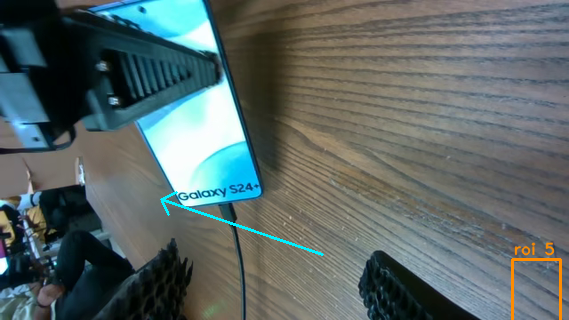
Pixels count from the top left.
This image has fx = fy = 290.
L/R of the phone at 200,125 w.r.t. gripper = left
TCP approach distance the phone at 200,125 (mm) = 120
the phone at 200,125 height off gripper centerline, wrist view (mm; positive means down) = -8
